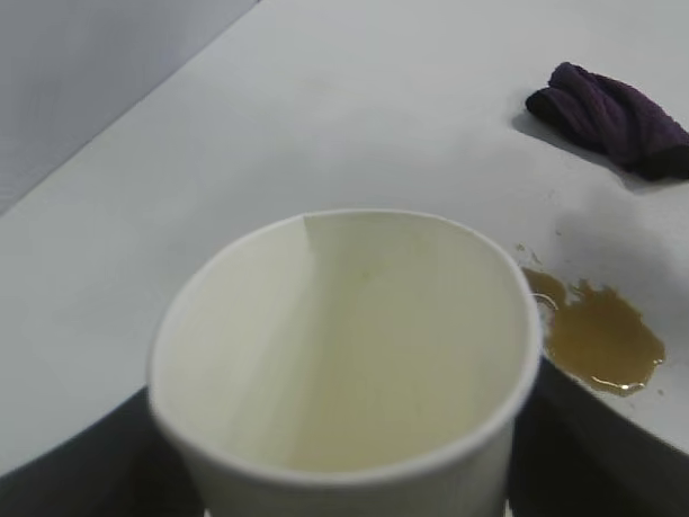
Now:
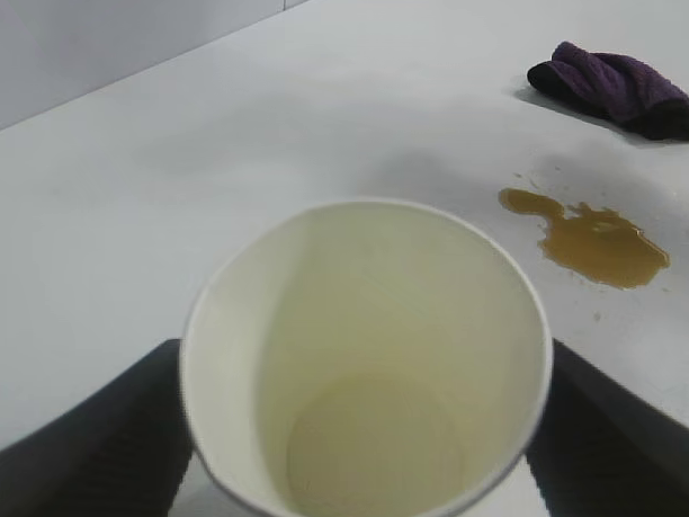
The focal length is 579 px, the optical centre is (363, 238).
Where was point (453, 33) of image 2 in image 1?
[442, 25]
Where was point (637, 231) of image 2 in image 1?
[635, 314]
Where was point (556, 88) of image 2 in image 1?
[555, 119]
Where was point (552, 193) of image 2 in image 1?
[553, 268]
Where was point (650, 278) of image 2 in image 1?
[647, 378]
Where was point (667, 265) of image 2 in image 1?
[663, 358]
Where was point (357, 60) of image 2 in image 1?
[343, 82]
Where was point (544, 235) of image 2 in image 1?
[546, 330]
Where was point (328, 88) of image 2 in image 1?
[316, 131]
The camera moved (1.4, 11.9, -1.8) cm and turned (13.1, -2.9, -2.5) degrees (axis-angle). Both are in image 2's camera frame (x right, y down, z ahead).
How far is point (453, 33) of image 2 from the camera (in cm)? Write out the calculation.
Same point in image 1: (442, 25)
Lens distortion: small
Corrected for the turn = (442, 25) rotated by (-13.1, 2.9, 2.5) degrees = (473, 169)
Shift in y = 169 − 33 = 136 px
Pixels from centre = 169 − 238 = -69 px
Depth = (focal length × move down − pixels from centre × move ahead) / shift = (579 × 11.9 − (-69) × (-1.8)) / 136 = (6890.1 − 124.2) / 136 = 6765.9 / 136 = 49.7 cm
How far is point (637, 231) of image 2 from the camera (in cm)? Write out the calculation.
Same point in image 1: (635, 314)
Lens distortion: small
Corrected for the turn = (635, 314) rotated by (-13.1, 2.9, 2.5) degrees = (683, 473)
Shift in y = 473 − 231 = 242 px
Pixels from centre = 473 − 238 = 235 px
Depth = (focal length × move down − pixels from centre × move ahead) / shift = (579 × 11.9 − 235 × (-1.8)) / 242 = (6890.1 − (-423)) / 242 = 7313.1 / 242 = 30.2 cm
